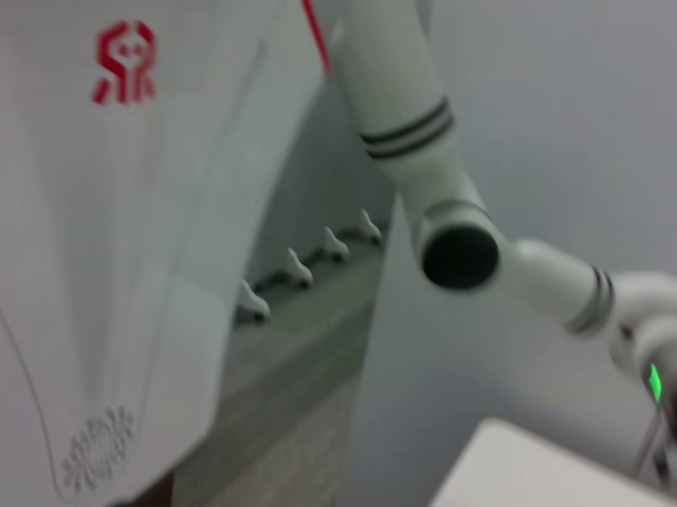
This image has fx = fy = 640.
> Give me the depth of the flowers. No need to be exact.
Flowers not visible.
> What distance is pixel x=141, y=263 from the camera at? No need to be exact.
Roughly 28 cm.
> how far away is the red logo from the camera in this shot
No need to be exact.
Roughly 22 cm.
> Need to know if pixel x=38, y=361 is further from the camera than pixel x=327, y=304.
No.
